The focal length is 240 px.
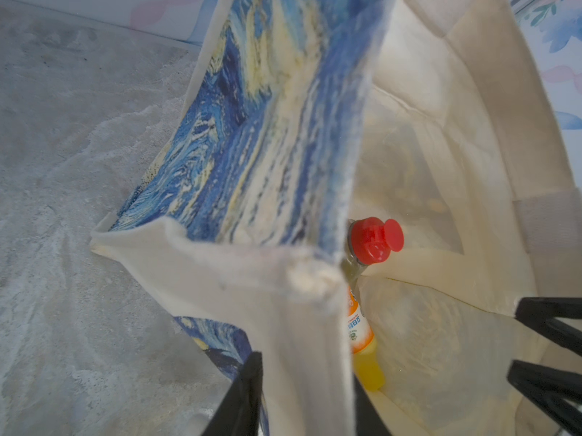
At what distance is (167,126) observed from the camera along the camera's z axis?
0.993 feet

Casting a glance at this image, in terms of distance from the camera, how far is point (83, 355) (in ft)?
0.715

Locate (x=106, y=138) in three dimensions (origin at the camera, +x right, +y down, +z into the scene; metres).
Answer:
(-0.196, -0.080, 0.266)

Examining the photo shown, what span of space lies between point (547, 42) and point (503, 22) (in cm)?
54.7

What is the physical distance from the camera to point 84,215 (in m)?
0.241

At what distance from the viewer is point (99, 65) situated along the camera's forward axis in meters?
0.280

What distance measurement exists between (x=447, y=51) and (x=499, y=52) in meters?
0.026

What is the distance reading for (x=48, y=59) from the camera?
25.7 cm

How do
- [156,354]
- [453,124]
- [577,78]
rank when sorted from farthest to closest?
1. [577,78]
2. [156,354]
3. [453,124]

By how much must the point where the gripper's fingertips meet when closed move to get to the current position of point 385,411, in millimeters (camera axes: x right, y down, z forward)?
(108, 159, 184)

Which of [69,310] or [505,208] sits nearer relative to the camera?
[505,208]

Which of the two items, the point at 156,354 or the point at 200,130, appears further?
the point at 156,354

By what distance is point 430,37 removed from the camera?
13.9 cm

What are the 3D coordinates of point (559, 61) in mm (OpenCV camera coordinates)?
(499, -272, 444)

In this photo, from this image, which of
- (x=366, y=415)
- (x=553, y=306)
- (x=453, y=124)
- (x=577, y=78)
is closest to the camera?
(x=366, y=415)

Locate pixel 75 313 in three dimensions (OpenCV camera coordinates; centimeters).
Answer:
(-19.2, 8.0, 22.1)

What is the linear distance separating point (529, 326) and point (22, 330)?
37.2 centimetres

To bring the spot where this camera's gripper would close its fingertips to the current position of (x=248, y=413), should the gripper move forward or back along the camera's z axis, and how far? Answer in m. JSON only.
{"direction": "back", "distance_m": 0.026}

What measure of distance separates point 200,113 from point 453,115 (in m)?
0.188

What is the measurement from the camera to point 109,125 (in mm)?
271

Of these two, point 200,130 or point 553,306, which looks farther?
point 200,130

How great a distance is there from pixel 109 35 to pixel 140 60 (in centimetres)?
3.6

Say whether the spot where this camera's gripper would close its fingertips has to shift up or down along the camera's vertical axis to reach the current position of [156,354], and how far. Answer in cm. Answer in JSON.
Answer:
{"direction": "down", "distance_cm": 7.5}

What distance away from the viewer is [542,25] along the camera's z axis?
0.456 metres

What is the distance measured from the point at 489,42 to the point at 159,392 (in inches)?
14.16

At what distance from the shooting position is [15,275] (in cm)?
20.8

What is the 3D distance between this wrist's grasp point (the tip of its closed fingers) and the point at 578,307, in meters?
0.154
